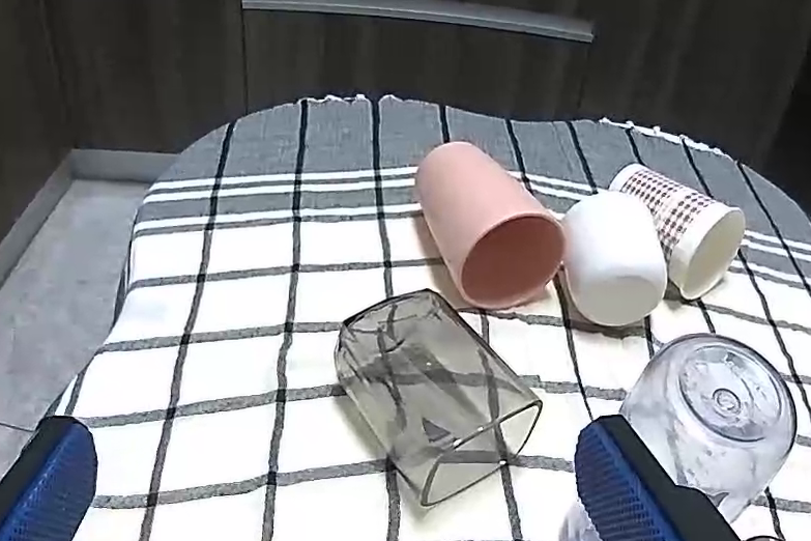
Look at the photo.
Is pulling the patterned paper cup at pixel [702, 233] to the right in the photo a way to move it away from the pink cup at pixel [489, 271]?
Yes.

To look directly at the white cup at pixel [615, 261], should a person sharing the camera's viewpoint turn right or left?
Right.

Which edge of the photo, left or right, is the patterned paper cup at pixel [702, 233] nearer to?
Right.

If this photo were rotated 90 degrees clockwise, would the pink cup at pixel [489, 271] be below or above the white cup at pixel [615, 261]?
Above.

